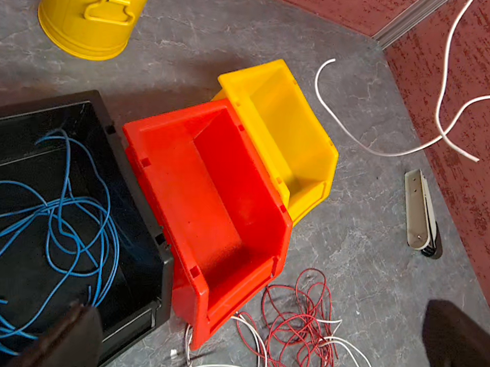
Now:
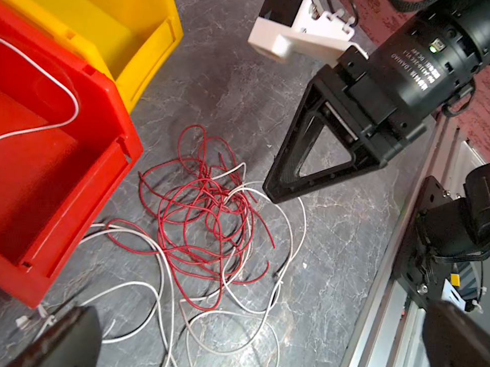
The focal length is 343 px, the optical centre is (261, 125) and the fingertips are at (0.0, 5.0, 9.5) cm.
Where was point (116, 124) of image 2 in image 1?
[279, 247]
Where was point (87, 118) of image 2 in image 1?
[258, 231]
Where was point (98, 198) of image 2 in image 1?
[250, 291]
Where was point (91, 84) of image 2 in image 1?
[279, 216]
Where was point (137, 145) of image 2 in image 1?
[280, 267]
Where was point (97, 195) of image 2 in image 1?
[250, 289]
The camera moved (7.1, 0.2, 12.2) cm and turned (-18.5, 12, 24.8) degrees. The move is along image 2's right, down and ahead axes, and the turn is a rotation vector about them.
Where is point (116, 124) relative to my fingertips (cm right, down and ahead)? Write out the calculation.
Same point in image 1: (279, 247)
Lens distortion: small
With the camera's turn undone = (279, 247) rotated by (18.5, -12, -24.8) degrees = (233, 132)
Parallax in x = 233 - 116 = 117 px
Pixels from centre = 233 - 261 = -28 px
Depth = (focal length · move right - pixels from centre · move ahead) / parallax = (343 · 7.1 - (-28) · 12.2) / 117 = (2435.3 - (-341.6)) / 117 = 2776.9 / 117 = 23.7 cm
Right of the camera = (x - centre x) · depth / focal length = (116 - 261) · 23.7 / 343 = -10.0 cm
Down from the camera = (y - centre y) · depth / focal length = (124 - 125) · 23.7 / 343 = -0.1 cm
Offset = (right, down, depth) - fingertips = (-10.0, -0.1, 23.7) - (0.0, 5.0, 9.5) = (-10.0, -5.1, 14.2) cm
Would the fingertips close on that exact spot? no
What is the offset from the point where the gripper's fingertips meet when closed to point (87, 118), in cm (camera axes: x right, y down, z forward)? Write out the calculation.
Same point in image 1: (258, 231)
Lens distortion: small
With the camera's turn undone = (258, 231) rotated by (18.5, -12, -24.8) degrees = (209, 128)
Parallax in x = 209 - 87 = 122 px
Pixels from centre = 209 - 261 = -52 px
Depth = (focal length · move right - pixels from centre · move ahead) / parallax = (343 · 7.1 - (-52) · 12.2) / 122 = (2435.3 - (-634.4)) / 122 = 3069.7 / 122 = 25.2 cm
Right of the camera = (x - centre x) · depth / focal length = (87 - 261) · 25.2 / 343 = -12.8 cm
Down from the camera = (y - centre y) · depth / focal length = (118 - 125) · 25.2 / 343 = -0.5 cm
Offset = (right, down, depth) - fingertips = (-12.8, -0.5, 25.2) - (0.0, 5.0, 9.5) = (-12.8, -5.5, 15.7) cm
Would the fingertips close on that exact spot? no
